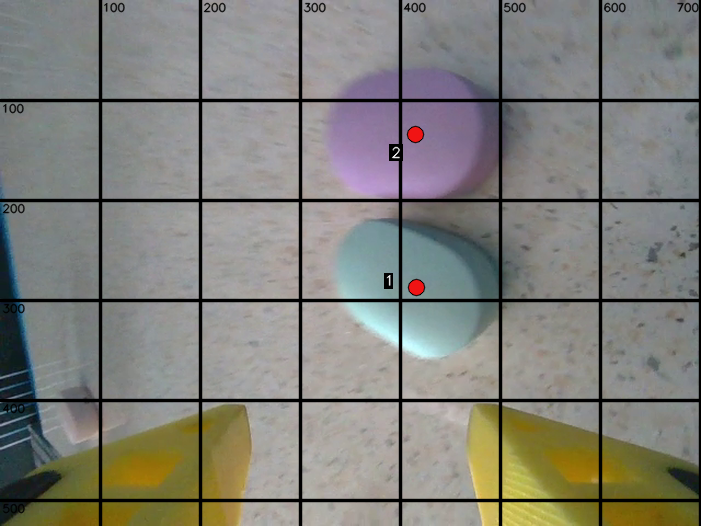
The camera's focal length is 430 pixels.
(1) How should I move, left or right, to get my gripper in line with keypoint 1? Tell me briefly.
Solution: Relative to the gripper, keypoint 1 is on the right.
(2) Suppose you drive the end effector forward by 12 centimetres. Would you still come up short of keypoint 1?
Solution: No.
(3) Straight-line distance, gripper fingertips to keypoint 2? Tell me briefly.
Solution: The separation between the fingertips and keypoint 2 measures 8.6 centimetres.
